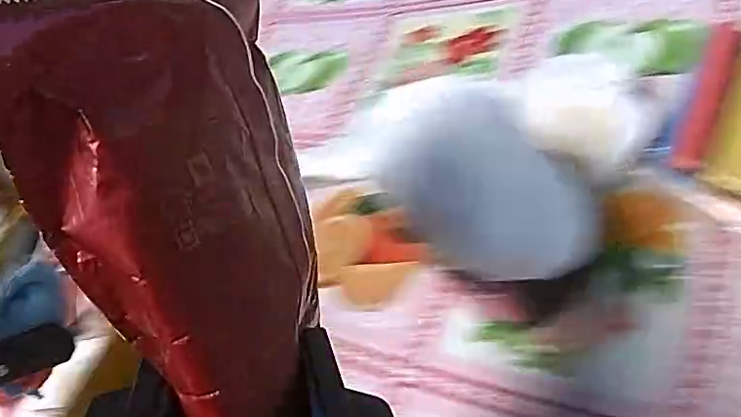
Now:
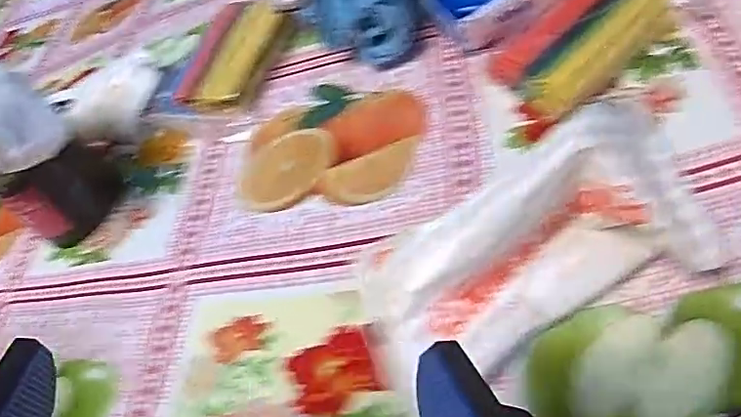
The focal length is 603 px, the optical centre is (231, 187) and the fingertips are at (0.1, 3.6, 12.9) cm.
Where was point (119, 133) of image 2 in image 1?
[590, 180]
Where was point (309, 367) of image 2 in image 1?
out of view
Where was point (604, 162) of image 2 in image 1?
out of view
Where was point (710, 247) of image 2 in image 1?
out of view
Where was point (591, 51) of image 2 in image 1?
out of view
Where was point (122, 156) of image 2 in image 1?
[595, 218]
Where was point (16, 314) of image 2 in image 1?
[425, 409]
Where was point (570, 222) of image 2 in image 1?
out of view
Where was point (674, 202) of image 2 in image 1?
out of view
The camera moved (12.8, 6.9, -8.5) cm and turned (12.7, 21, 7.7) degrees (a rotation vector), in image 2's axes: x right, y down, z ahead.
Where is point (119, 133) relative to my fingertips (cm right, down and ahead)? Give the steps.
Same point in image 1: (590, 180)
Lens distortion: too large to triangulate
Estimated depth ~ 35.0 cm
Right of the camera = (x - centre x) * depth / focal length = (119 - 231) * 35.0 / 603 = -6.5 cm
Down from the camera = (y - centre y) * depth / focal length = (133 - 187) * 35.0 / 603 = -3.1 cm
Offset = (right, down, depth) - fingertips = (-6.5, -3.1, 35.0) - (0.1, 3.6, 12.9) = (-6.6, -6.7, 22.1) cm
If I closed now, would that point be between the fingertips? no
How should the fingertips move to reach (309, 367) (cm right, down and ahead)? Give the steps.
Same point in image 1: out of view, so can't triangulate
Estimated depth ~ 19.9 cm
Right of the camera ~ 2.7 cm
Down from the camera ~ 6.2 cm
Offset = (right, down, depth) - fingertips = (2.7, 6.2, 19.9) - (0.1, 3.6, 12.9) = (2.6, 2.6, 7.0) cm
If I closed now, would that point be between the fingertips? no
